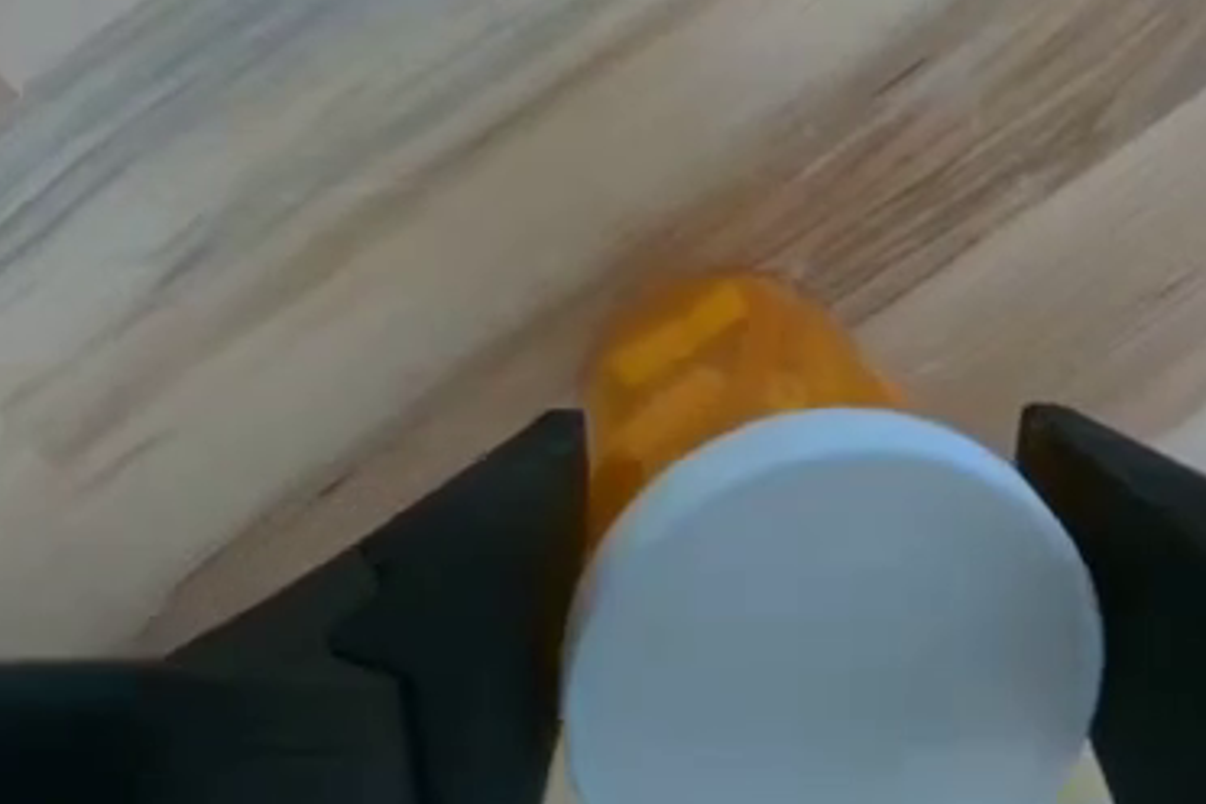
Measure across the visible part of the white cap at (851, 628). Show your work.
True span ≈ 4.0 cm
Endpoints: (572, 628), (1097, 628)
Span in pixels = 1097 − 572 = 525 px
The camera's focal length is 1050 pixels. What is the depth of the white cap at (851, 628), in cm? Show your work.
Depth = focal length × true span ÷ span in pixels = 1050 × 4.0 ÷ 525 = 8.0 cm
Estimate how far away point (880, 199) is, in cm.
14.2
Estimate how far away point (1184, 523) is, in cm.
7.6
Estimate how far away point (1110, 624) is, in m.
0.085
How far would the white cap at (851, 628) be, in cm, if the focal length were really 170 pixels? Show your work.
Depth = focal length × true span ÷ span in pixels = 170 × 4.0 ÷ 525 = 1.3 cm
